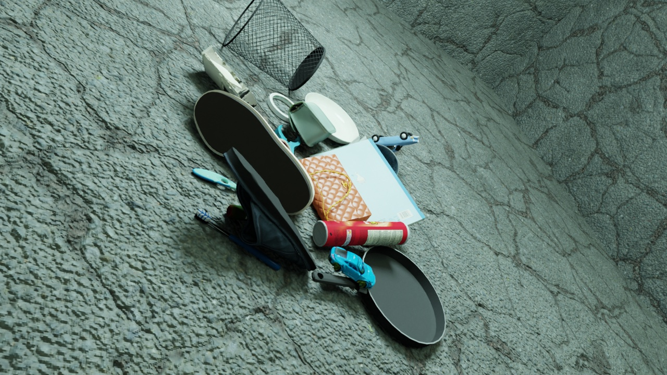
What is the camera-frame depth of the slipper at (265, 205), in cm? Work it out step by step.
Edges: (232, 147), (309, 271)
Real span across the line of sight ≈ 24.2 cm
Span in the image = √((309 - 232)² + (271 - 147)²) = 146 px
Focal length ≈ 480 px
Distance from the camera = focal length × real span / span in the image = 480 × 24.2 / 146 = 79.6 cm
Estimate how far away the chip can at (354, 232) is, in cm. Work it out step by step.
Edges: (312, 233), (409, 233)
Real span across the line of sight ≈ 19.8 cm
Span in the image = 409 - 312 = 97 px
Distance from the camera = focal length × real span / span in the image = 480 × 19.8 / 97 = 98.0 cm
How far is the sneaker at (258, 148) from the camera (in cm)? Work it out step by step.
Edges: (196, 101), (313, 197)
Real span across the line of sight ≈ 30.0 cm
Span in the image = √((313 - 196)² + (197 - 101)²) = 151 px
Distance from the camera = focal length × real span / span in the image = 480 × 30.0 / 151 = 95.4 cm
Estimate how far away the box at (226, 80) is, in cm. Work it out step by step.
Edges: (205, 49), (254, 107)
Real span across the line of sight ≈ 16.1 cm
Span in the image = √((254 - 205)² + (107 - 49)²) = 76 px
Distance from the camera = focal length × real span / span in the image = 480 × 16.1 / 76 = 101.7 cm
